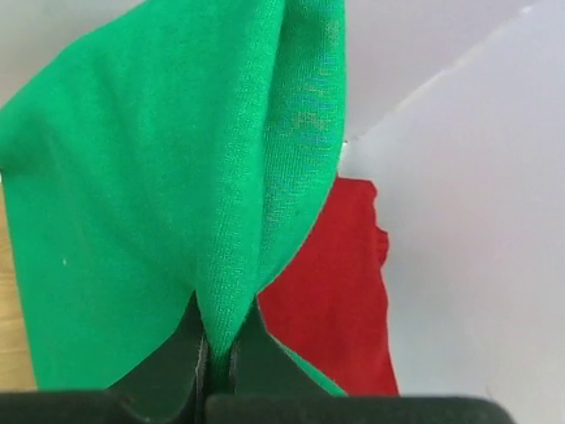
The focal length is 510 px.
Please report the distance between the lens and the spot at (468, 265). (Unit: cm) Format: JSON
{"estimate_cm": 38.9}

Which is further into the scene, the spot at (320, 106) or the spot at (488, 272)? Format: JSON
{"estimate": "spot at (488, 272)"}

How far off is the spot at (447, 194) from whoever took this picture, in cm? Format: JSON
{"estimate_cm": 40.5}

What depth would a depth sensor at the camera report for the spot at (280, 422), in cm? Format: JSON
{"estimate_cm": 3.3}

